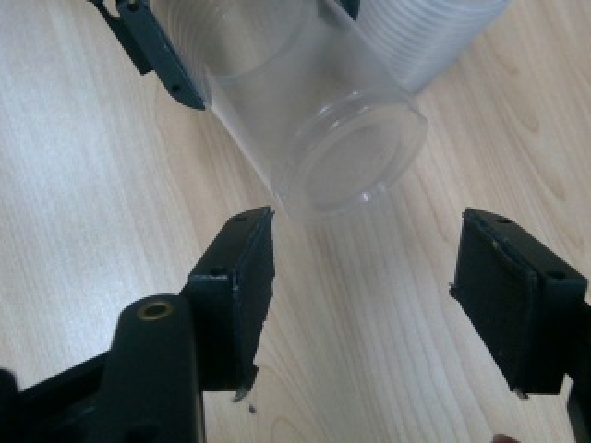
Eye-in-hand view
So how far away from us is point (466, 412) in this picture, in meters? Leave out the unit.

0.230

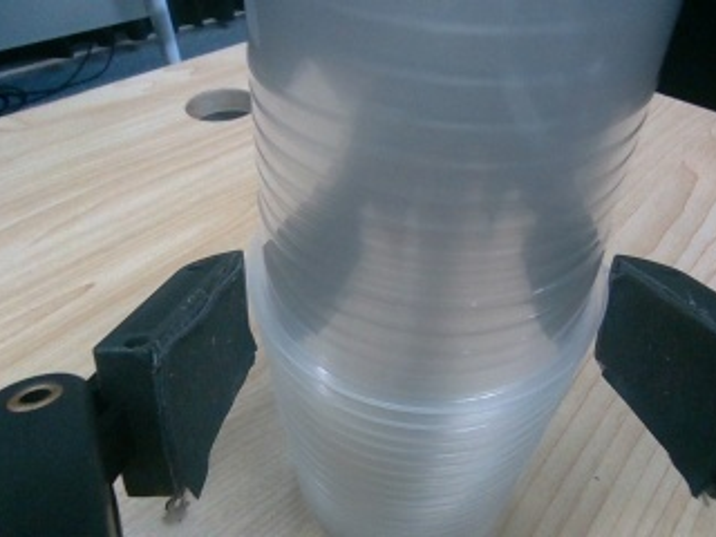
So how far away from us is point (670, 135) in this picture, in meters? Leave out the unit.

0.317

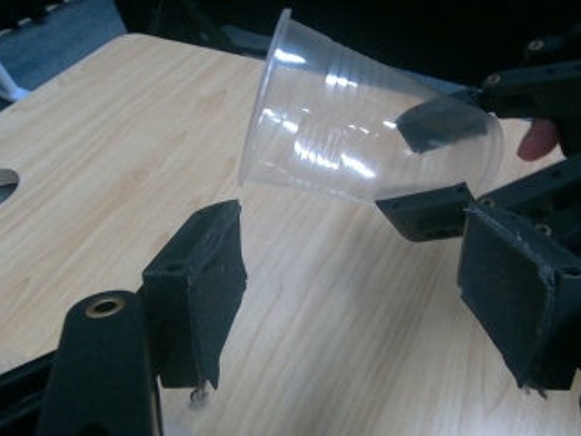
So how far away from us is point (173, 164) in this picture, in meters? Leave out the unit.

0.328

